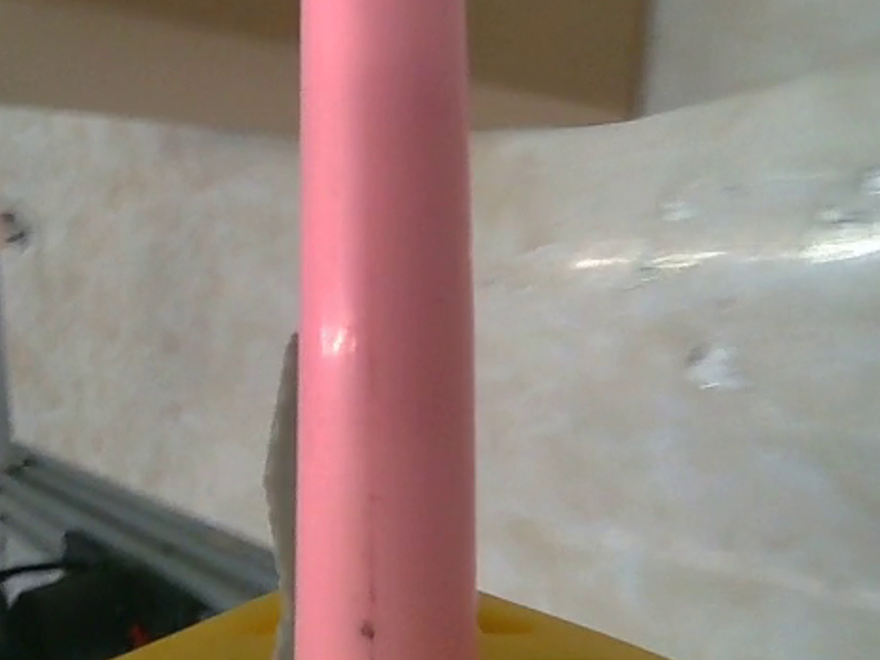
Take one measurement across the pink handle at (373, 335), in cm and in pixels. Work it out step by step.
Real span ≈ 1.3 cm
Opposite edges: (302, 335), (471, 335)
Span in the image = 471 - 302 = 169 px
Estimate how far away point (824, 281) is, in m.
0.173
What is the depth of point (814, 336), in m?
0.175
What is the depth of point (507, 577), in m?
0.255
